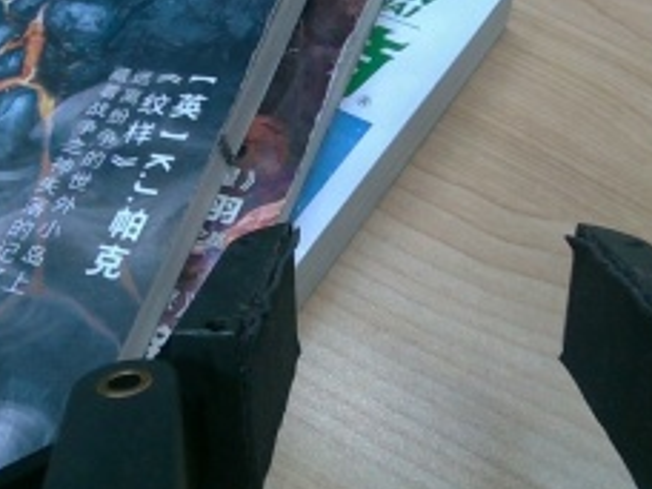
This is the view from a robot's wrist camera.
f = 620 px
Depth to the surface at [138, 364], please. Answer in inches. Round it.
Around 3 in.
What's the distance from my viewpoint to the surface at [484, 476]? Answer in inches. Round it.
Around 5 in.
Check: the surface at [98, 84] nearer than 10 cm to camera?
Nope.
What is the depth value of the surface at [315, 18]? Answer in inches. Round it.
Around 7 in.
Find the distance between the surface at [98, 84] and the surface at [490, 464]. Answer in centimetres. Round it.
Around 13 cm.
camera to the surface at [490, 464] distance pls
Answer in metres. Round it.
Around 0.14 m.
